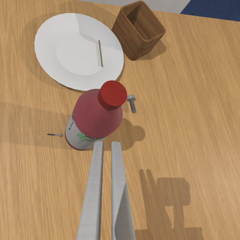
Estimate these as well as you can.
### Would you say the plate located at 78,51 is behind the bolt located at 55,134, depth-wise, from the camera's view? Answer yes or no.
Yes

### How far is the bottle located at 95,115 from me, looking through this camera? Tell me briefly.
Close to 22.8 centimeters.

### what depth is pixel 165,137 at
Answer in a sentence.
I'd estimate 44.4 centimeters.

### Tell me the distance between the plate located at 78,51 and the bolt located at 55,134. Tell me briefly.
Roughly 19.4 centimeters.

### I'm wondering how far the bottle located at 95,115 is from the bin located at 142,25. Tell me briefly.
roughly 35.2 centimeters

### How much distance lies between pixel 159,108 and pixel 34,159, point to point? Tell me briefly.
Around 28.9 centimeters.

